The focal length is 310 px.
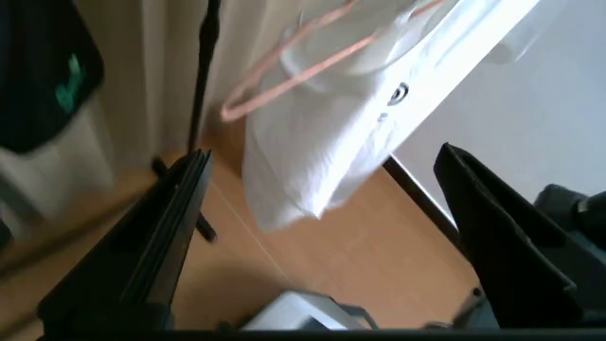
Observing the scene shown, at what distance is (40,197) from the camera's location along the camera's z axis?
911 mm

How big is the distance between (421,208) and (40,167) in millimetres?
1613

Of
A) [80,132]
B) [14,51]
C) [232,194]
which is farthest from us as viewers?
[232,194]

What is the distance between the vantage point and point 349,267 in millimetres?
1356

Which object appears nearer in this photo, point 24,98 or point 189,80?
point 24,98

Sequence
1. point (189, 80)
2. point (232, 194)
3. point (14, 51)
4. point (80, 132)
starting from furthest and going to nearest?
point (232, 194) > point (189, 80) > point (80, 132) > point (14, 51)

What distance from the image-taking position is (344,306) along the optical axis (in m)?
1.013

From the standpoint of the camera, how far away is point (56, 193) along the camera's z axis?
3.205 ft

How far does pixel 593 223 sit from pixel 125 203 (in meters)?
1.259

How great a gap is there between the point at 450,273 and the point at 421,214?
12.57 inches

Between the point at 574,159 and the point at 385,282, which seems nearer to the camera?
the point at 574,159

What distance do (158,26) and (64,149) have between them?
453 millimetres

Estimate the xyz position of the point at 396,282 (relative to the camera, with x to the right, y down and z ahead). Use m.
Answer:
(0.444, 0.514, 1.403)

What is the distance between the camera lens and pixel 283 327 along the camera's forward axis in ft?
2.911

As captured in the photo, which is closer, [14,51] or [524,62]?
[14,51]

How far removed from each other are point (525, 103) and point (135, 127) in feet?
4.465

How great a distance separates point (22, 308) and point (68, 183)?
379 mm

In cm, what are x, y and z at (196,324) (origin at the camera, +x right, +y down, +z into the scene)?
(-34.4, 51.5, 102.2)

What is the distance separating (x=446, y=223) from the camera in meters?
1.590

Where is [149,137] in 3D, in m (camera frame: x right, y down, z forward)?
(-0.508, -0.111, 1.037)

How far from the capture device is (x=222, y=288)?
3.630ft

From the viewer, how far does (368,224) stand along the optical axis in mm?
1507

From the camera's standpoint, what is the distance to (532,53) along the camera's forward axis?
3.450ft
